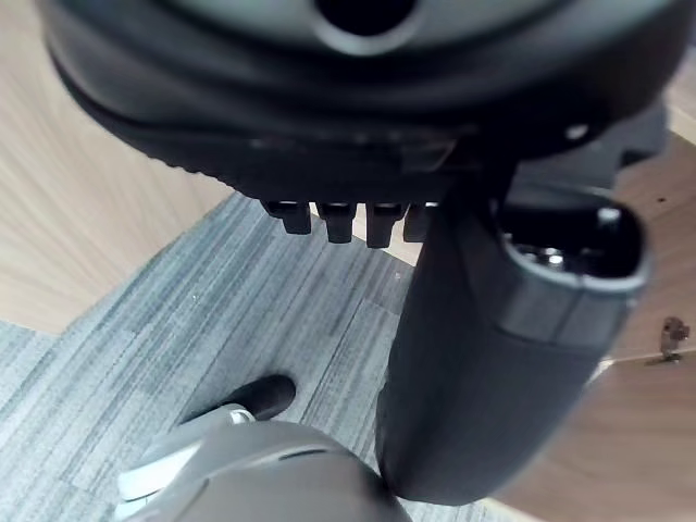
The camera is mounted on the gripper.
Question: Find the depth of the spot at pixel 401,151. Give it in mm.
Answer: 50 mm

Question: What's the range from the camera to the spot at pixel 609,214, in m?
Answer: 0.047 m

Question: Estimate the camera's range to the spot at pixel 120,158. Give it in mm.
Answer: 359 mm

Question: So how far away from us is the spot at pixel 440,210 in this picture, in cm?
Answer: 5.8 cm

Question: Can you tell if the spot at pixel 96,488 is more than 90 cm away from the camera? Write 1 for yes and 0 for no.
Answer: 0

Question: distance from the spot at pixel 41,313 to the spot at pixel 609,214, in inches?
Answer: 23.3 in

